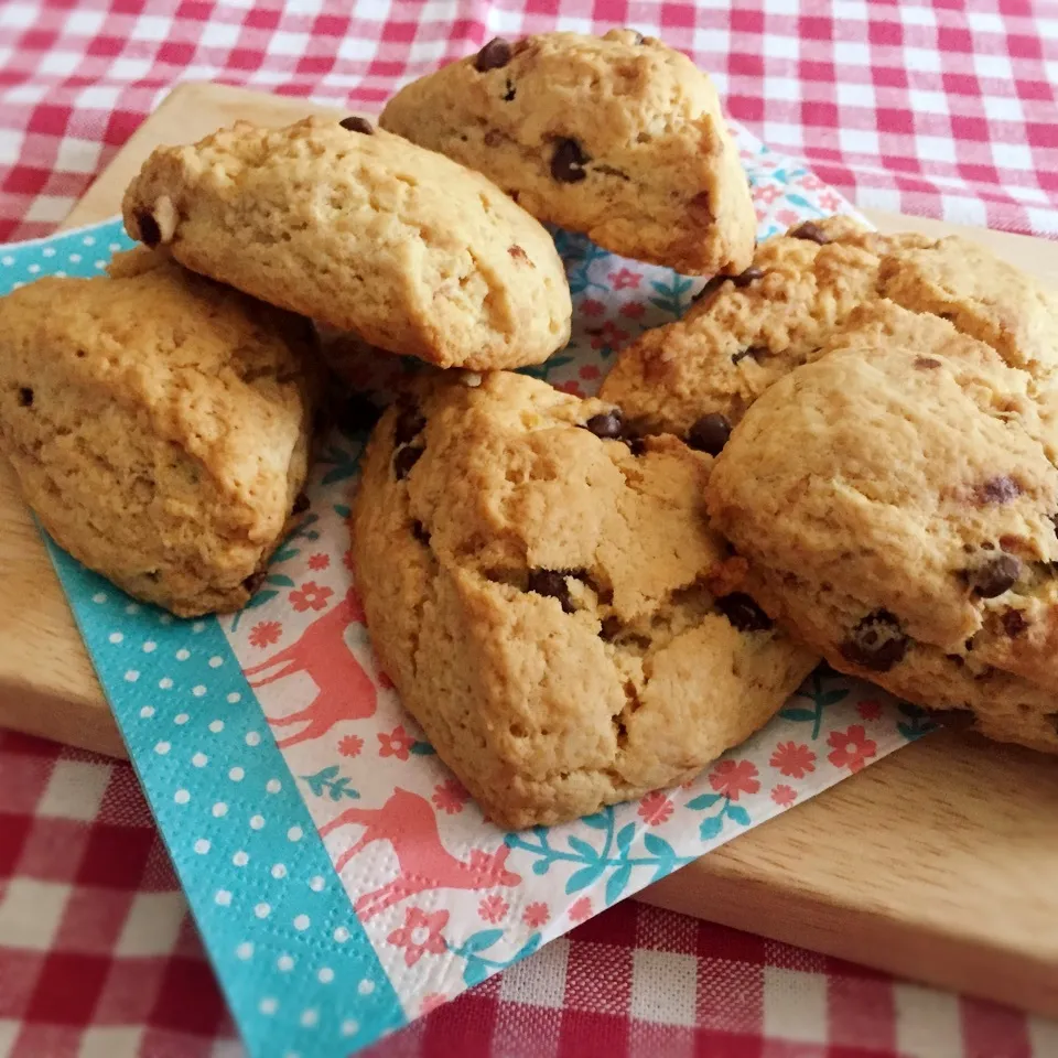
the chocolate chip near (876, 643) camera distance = 9 inches
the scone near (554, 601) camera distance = 9 inches
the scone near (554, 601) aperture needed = 2 inches
